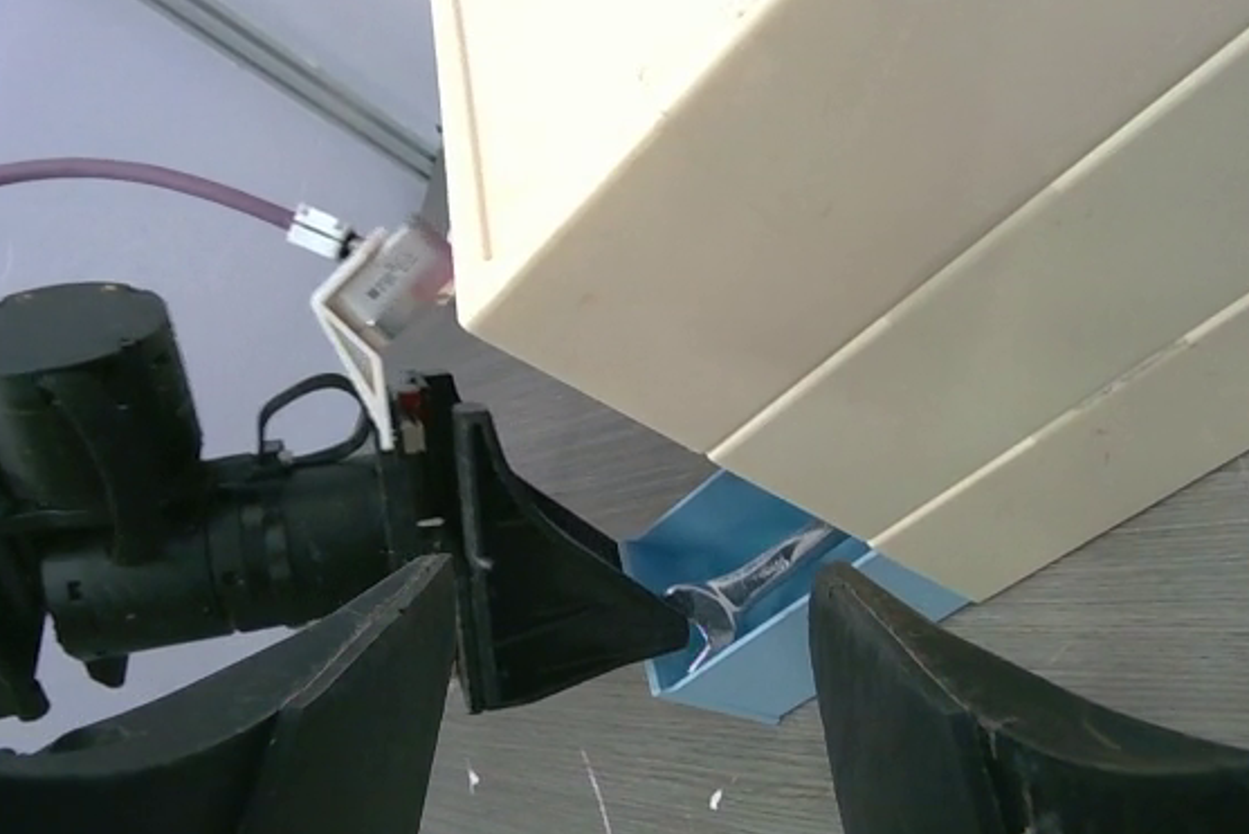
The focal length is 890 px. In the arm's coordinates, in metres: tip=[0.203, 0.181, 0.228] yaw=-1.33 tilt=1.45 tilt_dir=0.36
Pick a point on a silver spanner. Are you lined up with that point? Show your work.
Silver spanner: at (715, 603)
Going straight down, the gripper lands at: (1115, 770)
Offset right in the image: about -0.109 m
Offset up in the image: about 0.069 m
Image right, in the arm's axes = (cos(yaw), sin(yaw)) = (cos(-1.33), sin(-1.33)) = (0.238, -0.971)
Image up, in the arm's axes = (-sin(yaw), cos(yaw)) = (0.971, 0.238)
Move = offset right * image right + offset up * image up = -0.109 * (0.238, -0.971) + 0.069 * (0.971, 0.238) = (0.041, 0.122) m
New position = tip + move = (0.203, 0.181) + (0.041, 0.122) = (0.244, 0.303) m
Length of the move = sqrt(0.041^2 + 0.122^2) = 0.129 m
Lined up (within 0.02 m)? 0.129 >= 0.02, so no
